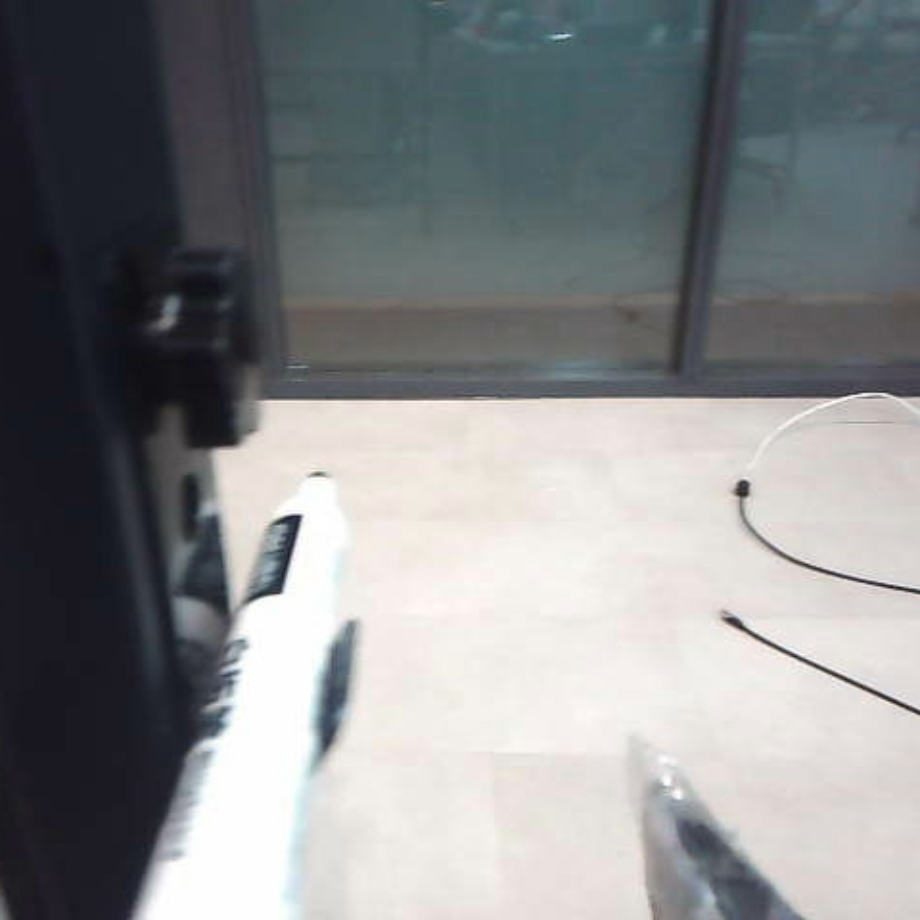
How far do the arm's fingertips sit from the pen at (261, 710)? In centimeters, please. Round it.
2 cm
